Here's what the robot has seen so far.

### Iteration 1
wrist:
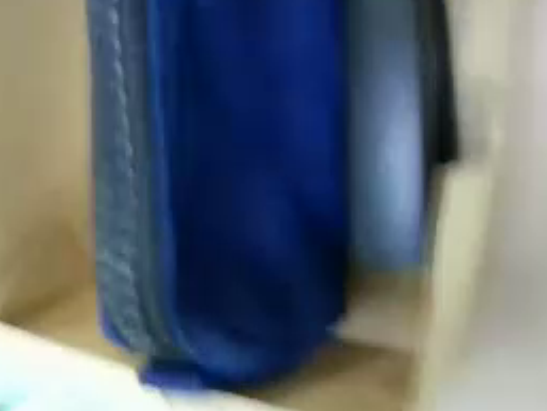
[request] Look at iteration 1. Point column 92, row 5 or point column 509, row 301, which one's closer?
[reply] Point column 92, row 5

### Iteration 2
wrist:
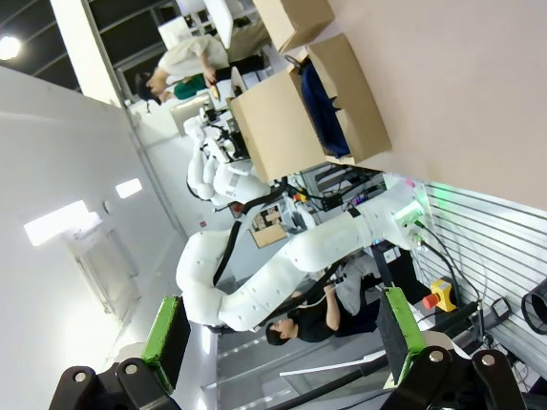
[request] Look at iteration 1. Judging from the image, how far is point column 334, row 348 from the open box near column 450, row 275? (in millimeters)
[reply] About 109 millimetres
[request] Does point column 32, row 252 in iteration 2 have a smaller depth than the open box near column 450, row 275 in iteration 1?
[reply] No
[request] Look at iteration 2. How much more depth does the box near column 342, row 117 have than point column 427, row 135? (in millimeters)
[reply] About 117 millimetres
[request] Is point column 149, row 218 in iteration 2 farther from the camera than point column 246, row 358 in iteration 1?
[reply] Yes
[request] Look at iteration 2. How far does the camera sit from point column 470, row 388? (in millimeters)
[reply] About 83 millimetres
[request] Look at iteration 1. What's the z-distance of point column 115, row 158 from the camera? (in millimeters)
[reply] About 230 millimetres
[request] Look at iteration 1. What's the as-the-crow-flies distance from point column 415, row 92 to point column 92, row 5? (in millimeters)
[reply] About 108 millimetres
